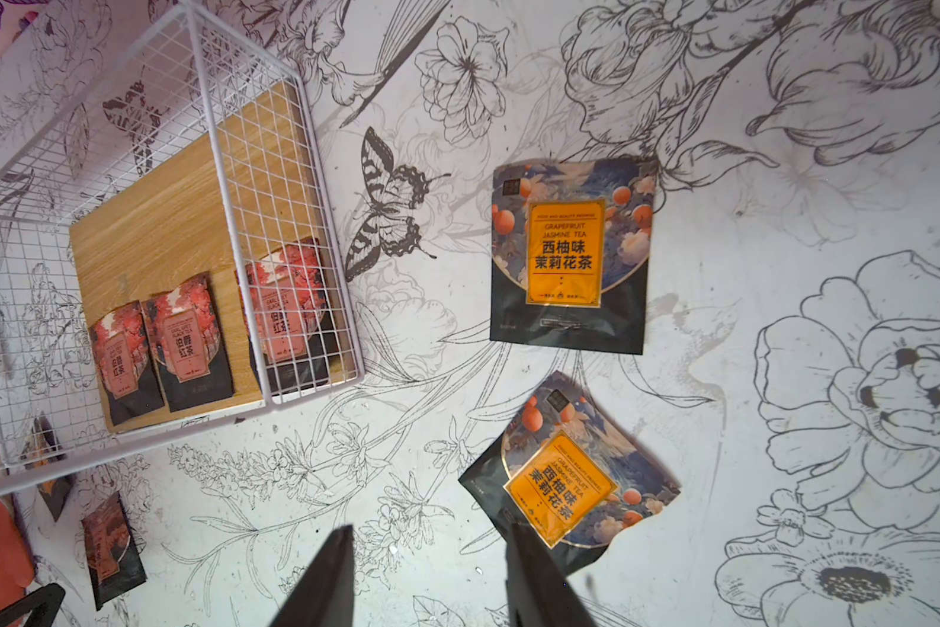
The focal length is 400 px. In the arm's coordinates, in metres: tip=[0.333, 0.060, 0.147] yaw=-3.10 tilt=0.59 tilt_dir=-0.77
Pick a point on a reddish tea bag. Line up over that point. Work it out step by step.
Reddish tea bag: at (117, 335)
Where the gripper would land: (536, 414)
Error right in the image ~ -0.361 m
Error up in the image ~ 0.028 m
Image right, in the arm's axes = (cos(yaw), sin(yaw)) = (cos(-3.10), sin(-3.10)) = (-0.999, -0.042)
Image up, in the arm's axes = (-sin(yaw), cos(yaw)) = (0.042, -0.999)
Move = error right * image right + error up * image up = -0.361 * (-0.999, -0.042) + 0.028 * (0.042, -0.999) = (0.362, -0.013) m
New position = tip + move = (0.333, 0.060) + (0.362, -0.013) = (0.695, 0.047) m
Distance to move = sqrt(0.362**2 + (-0.013)**2) = 0.362 m
Lined up before the move (within 0.02 m)? 0.362 >= 0.02, so no
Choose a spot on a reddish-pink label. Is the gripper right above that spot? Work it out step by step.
Reddish-pink label: at (185, 348)
Where the gripper would land: (536, 414)
Error right in the image ~ -0.270 m
Error up in the image ~ 0.022 m
Image right, in the arm's axes = (cos(yaw), sin(yaw)) = (cos(-3.10), sin(-3.10)) = (-0.999, -0.042)
Image up, in the arm's axes = (-sin(yaw), cos(yaw)) = (0.042, -0.999)
Move = error right * image right + error up * image up = -0.270 * (-0.999, -0.042) + 0.022 * (0.042, -0.999) = (0.271, -0.011) m
New position = tip + move = (0.333, 0.060) + (0.271, -0.011) = (0.604, 0.049) m
Distance to move = sqrt(0.271**2 + (-0.011)**2) = 0.271 m
Lined up (within 0.02 m)? 0.271 >= 0.02, so no
